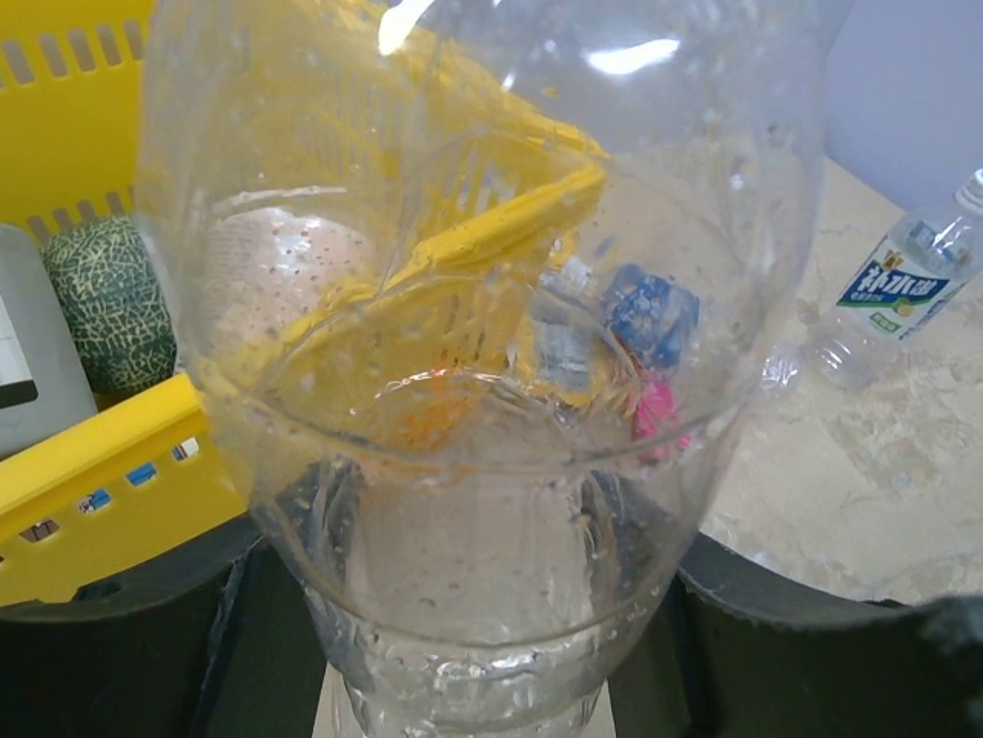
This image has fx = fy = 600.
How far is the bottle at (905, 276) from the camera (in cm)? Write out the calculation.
True span ≈ 6.8 cm
Opposite edges: (876, 248), (940, 310)
Span in the image = √((940 - 876)² + (310 - 248)²) = 89 px
Depth = focal length · true span / span in the image = 600 · 6.8 / 89 = 45.8 cm
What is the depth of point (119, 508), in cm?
20.0
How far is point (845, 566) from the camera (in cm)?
43.3
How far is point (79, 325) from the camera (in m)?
0.342
